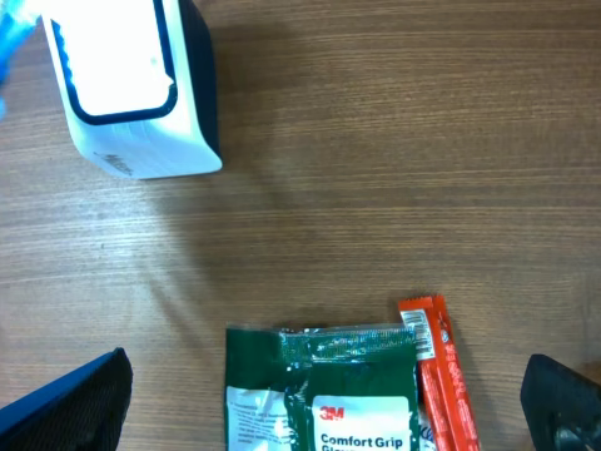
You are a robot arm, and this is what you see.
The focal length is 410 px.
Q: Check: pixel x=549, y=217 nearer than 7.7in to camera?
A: no
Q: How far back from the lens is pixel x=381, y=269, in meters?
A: 0.284m
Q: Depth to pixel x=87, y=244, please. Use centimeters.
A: 33.2cm
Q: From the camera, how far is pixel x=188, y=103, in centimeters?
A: 25.3cm
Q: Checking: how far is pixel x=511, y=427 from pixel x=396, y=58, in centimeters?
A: 26.9cm
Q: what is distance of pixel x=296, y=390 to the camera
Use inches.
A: 10.5in
